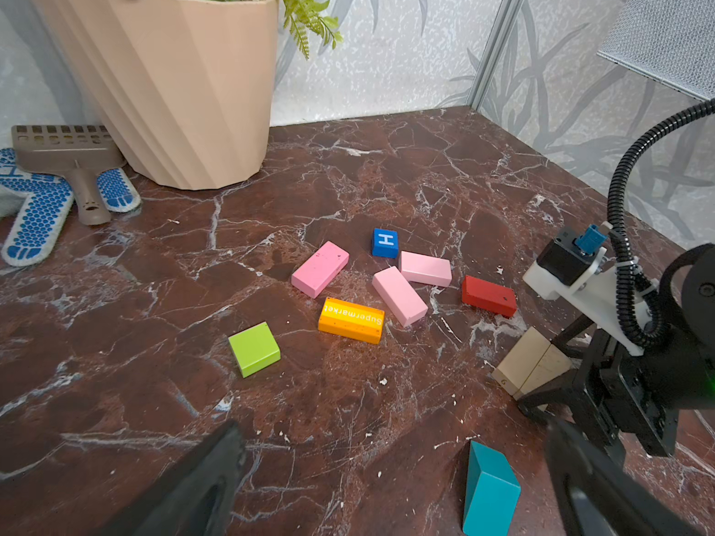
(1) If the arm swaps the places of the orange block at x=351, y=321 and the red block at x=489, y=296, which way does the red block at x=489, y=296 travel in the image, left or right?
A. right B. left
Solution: B. left
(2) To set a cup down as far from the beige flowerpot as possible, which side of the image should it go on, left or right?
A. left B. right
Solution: B. right
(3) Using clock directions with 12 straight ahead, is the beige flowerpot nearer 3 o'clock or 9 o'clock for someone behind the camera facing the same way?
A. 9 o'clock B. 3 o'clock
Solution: A. 9 o'clock
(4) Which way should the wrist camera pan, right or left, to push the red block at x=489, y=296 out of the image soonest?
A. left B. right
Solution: A. left
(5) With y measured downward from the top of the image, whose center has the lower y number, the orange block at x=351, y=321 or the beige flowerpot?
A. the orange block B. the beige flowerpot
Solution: B. the beige flowerpot
